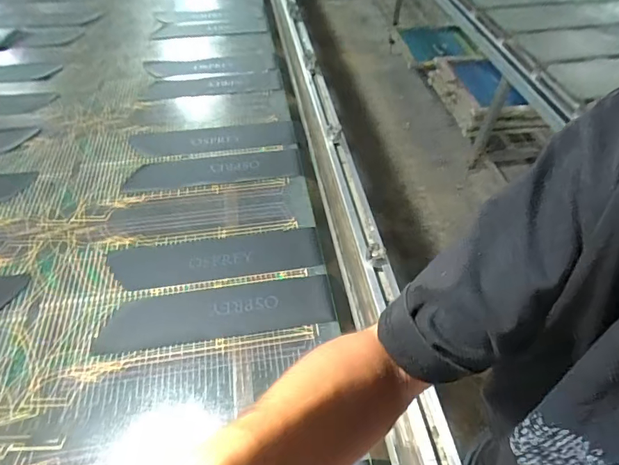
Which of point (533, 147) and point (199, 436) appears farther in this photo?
point (533, 147)

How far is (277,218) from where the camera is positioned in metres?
0.895

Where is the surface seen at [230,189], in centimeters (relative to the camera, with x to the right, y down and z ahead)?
(-18.4, -10.0, 94.6)

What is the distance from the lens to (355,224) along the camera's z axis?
822 millimetres

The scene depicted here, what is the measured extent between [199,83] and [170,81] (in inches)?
3.60

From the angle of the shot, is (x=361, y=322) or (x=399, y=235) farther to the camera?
(x=399, y=235)

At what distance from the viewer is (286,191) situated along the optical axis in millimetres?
942

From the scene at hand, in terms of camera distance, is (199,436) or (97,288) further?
(97,288)

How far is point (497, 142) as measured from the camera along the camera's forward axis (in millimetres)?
2358

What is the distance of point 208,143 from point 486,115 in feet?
5.869

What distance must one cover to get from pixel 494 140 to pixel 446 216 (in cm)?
71.6

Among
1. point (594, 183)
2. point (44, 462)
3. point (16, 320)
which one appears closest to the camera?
point (594, 183)

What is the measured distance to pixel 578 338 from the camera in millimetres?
248

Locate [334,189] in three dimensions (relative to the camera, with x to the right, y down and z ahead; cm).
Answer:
(5.6, -9.8, 92.7)

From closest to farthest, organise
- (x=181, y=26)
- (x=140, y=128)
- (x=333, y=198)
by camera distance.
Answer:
1. (x=333, y=198)
2. (x=140, y=128)
3. (x=181, y=26)

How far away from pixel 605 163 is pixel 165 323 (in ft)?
2.240

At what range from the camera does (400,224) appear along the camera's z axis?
1.931 metres

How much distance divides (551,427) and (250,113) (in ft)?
3.402

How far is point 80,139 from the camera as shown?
1048mm

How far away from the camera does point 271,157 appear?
39.67 inches

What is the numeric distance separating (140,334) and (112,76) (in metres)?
0.852

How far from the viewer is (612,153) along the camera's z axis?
216 millimetres

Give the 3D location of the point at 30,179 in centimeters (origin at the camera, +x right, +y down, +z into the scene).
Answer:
(-66.0, -12.4, 95.8)
